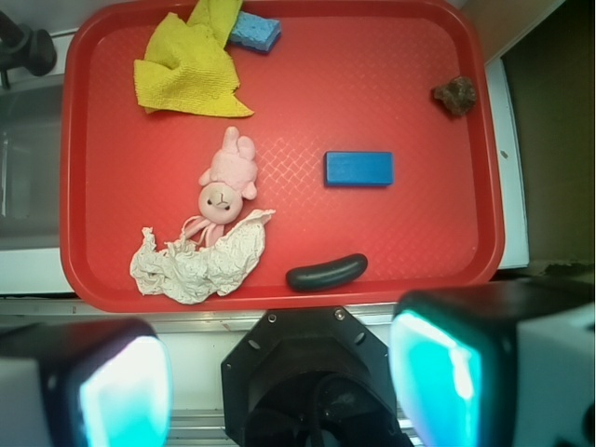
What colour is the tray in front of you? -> Red
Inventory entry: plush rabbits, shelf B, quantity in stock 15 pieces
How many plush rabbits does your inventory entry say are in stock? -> The entry says there are 15 pieces in stock.
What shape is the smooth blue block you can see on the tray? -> It is a rectangular block.
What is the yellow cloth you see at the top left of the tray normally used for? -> Wiping and cleaning surfaces
What's the camera's distance to the spot at [374, 296]? -> 27.6 centimetres.
Is the camera more than 10 centimetres away from the sponge @ [255, 32]? -> Yes.
